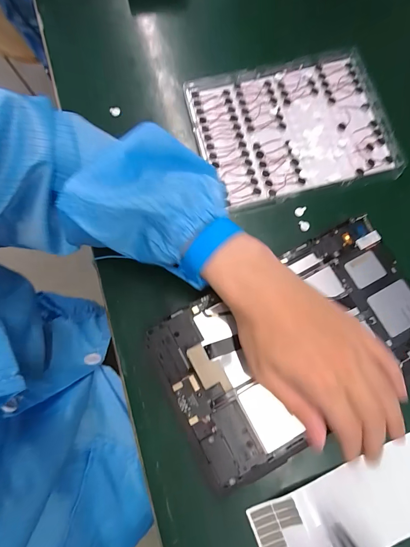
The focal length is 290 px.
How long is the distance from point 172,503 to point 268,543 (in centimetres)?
8.8

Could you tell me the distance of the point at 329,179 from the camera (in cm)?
31.3

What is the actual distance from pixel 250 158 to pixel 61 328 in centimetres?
33.6

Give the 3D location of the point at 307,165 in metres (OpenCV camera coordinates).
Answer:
(0.114, -0.119, 0.319)

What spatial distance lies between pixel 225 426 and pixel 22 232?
269 mm

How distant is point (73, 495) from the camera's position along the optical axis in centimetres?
32.5

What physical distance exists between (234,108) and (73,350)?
35.7cm

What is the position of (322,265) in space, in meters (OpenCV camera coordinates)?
(0.113, -0.007, 0.268)

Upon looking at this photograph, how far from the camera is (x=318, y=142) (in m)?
0.328

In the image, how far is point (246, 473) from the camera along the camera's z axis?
223 millimetres

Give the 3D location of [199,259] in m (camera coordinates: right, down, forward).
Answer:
(-0.003, -0.010, 0.213)

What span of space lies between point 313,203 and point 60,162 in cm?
24.2

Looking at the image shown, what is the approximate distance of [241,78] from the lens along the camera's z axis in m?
0.356

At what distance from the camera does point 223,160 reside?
32.8 centimetres

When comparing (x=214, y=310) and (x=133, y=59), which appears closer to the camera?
(x=214, y=310)

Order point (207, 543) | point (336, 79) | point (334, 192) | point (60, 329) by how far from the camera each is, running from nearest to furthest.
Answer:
point (207, 543)
point (334, 192)
point (336, 79)
point (60, 329)

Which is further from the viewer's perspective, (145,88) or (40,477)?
(145,88)

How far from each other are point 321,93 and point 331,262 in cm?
21.8

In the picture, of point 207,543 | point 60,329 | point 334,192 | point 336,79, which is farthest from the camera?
point 60,329

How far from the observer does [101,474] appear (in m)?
0.348

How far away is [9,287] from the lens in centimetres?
33.4

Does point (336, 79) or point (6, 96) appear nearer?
point (6, 96)

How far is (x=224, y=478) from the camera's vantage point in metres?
0.220
